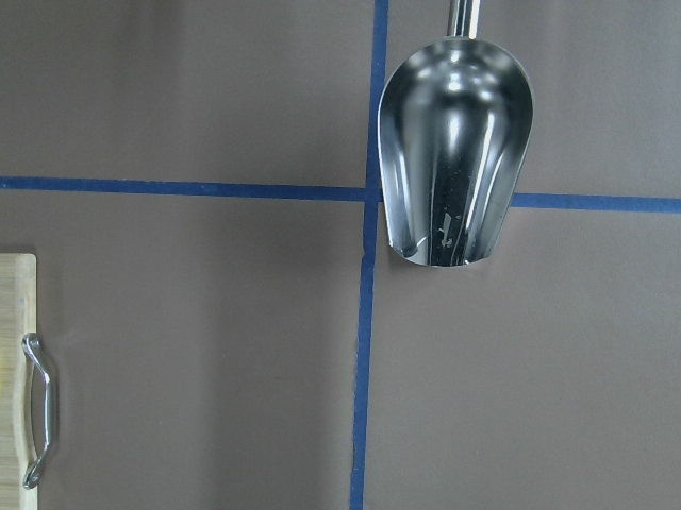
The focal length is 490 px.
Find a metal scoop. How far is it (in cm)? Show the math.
Location: (454, 111)
Edges: (378, 128), (527, 137)
Apparent size = sqrt((527 - 378)^2 + (137 - 128)^2) = 149 px
Physical size: about 9.4 cm
Depth = focal length * physical size / apparent size = 490 * 9.4 / 149 = 30.9 cm
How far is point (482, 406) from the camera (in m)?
0.352
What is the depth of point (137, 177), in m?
0.375
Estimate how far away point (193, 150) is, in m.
0.371
